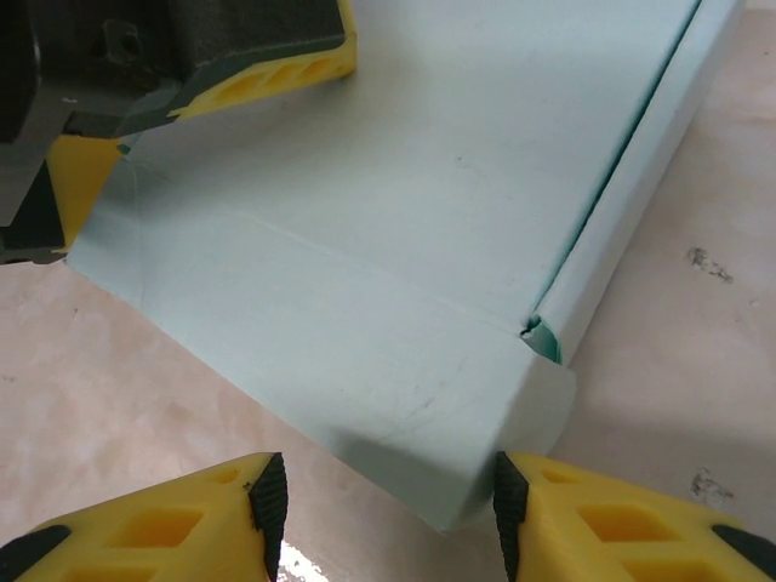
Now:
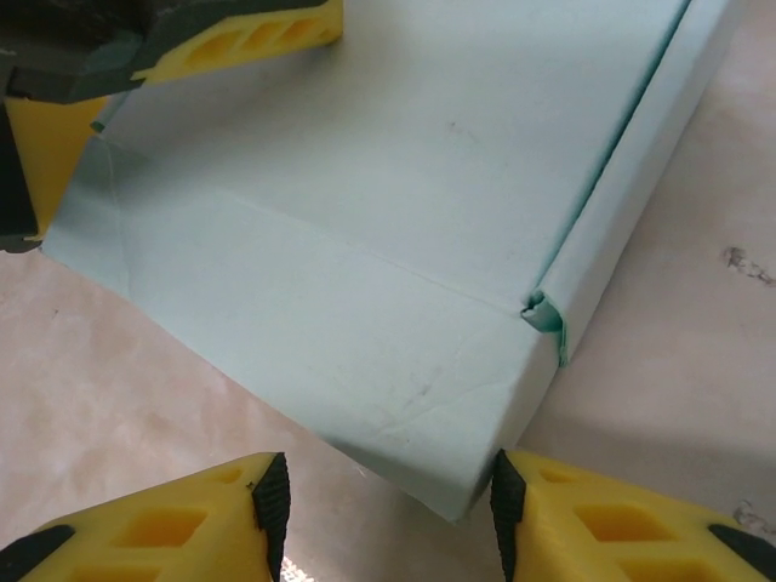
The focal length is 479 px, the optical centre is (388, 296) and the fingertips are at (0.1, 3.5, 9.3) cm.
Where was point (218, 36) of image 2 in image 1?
[245, 78]
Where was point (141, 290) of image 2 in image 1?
[153, 299]
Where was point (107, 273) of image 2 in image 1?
[122, 283]
